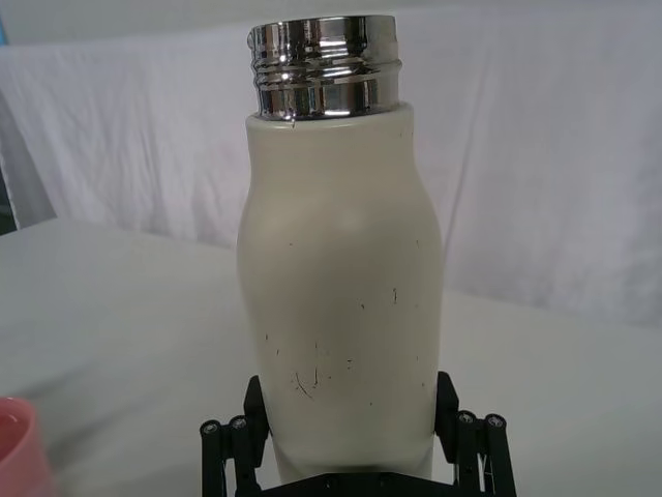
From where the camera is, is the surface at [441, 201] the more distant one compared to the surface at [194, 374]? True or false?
True
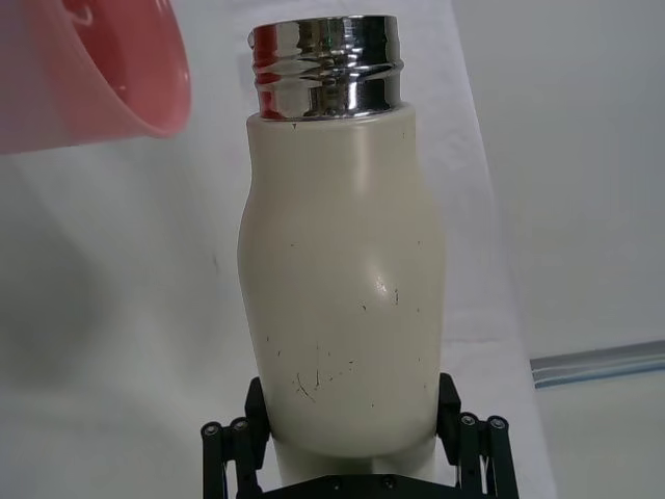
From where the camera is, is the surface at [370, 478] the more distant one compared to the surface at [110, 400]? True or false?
False
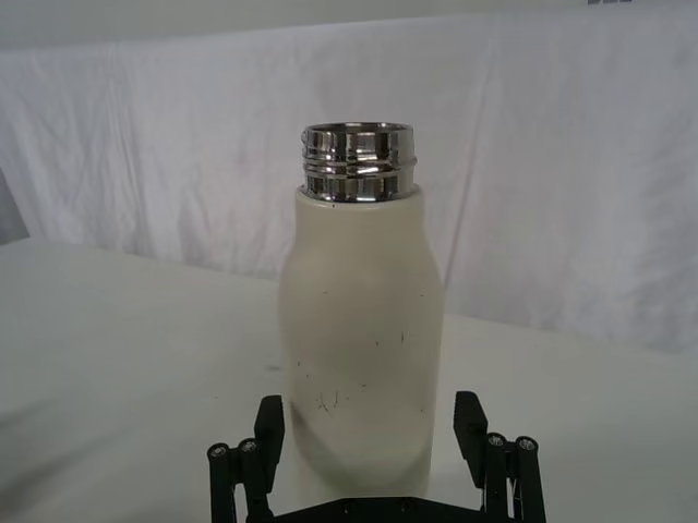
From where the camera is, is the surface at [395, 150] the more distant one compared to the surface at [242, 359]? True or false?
False
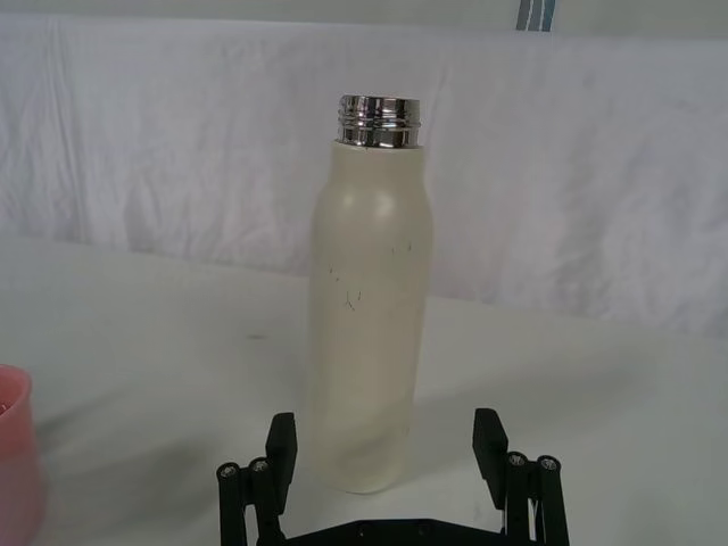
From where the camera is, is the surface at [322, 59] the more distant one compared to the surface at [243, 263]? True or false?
False
